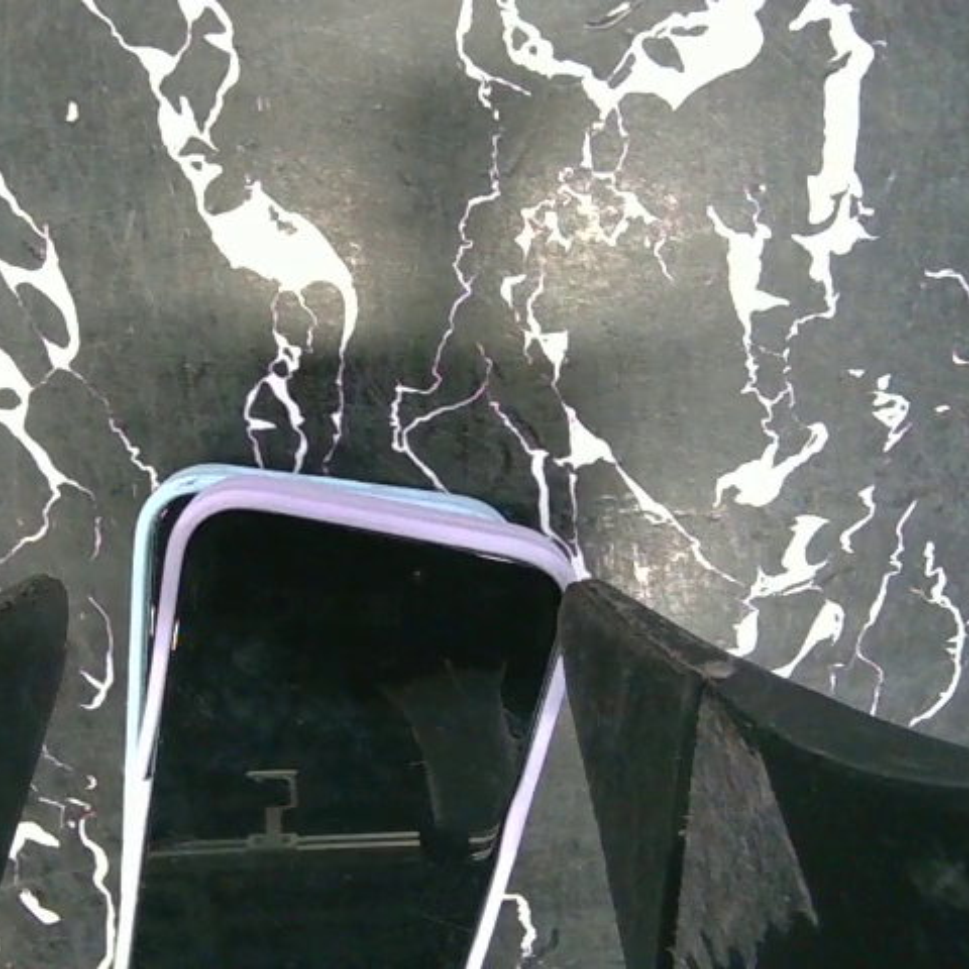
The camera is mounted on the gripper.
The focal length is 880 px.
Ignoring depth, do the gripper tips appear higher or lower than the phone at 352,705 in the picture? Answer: higher
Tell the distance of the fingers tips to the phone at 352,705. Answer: 1.4 inches
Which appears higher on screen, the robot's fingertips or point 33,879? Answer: the robot's fingertips
